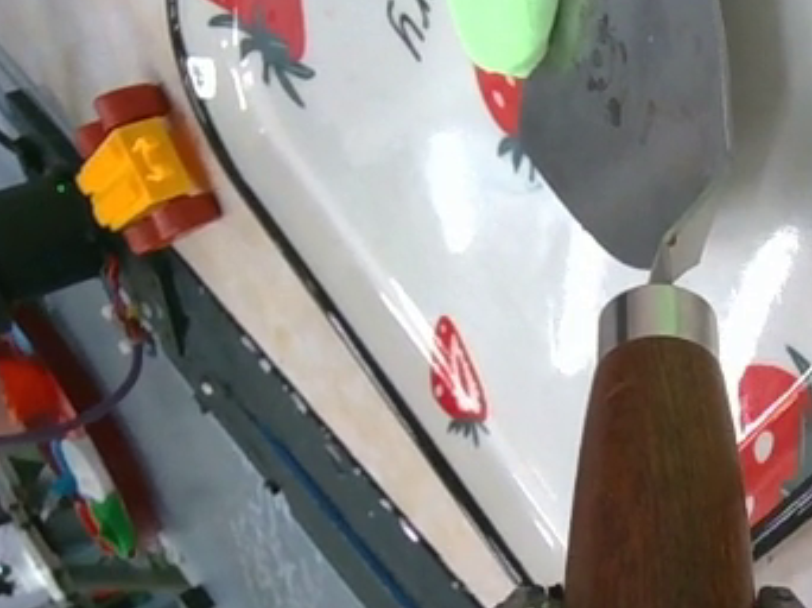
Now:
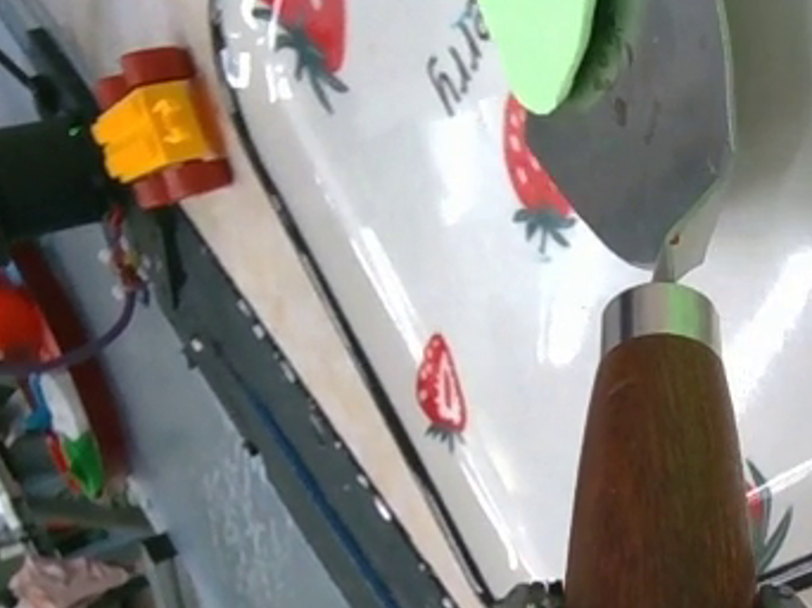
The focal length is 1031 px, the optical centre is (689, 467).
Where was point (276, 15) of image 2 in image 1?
[237, 19]
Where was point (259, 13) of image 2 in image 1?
[219, 20]
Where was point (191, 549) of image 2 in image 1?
[227, 598]
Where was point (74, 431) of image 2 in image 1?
[100, 492]
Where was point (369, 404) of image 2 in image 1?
[385, 418]
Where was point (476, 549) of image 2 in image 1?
[507, 559]
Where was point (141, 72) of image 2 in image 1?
[116, 113]
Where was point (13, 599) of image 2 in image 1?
out of view
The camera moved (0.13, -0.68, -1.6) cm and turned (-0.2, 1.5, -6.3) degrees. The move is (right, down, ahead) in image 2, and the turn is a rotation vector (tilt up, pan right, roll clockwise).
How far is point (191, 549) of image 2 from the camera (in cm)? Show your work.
Match in image 1: (227, 598)
Lens distortion: small
With the camera's turn undone = (227, 598) rotated by (0.2, -1.5, 6.3) degrees = (183, 542)
Parallax in x = 183 - 191 = -8 px, too small to triangulate
Depth: about 90.7 cm
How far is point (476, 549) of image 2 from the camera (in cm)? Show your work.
Match in image 1: (507, 559)
Lens distortion: small
With the camera's turn undone = (507, 559) rotated by (0.2, -1.5, 6.3) degrees = (470, 534)
Parallax in y = 534 - 549 = -15 px
Pixels from centre = 534 - 467 = 67 px
Depth = (focal length * move down - pixels from centre * move ahead) / parallax = (1031 * (-0.68) - 67 * (-1.6)) / (-15) = (-701.08 - (-107.2)) / (-15) = -593.88 / (-15) = 39.6 cm
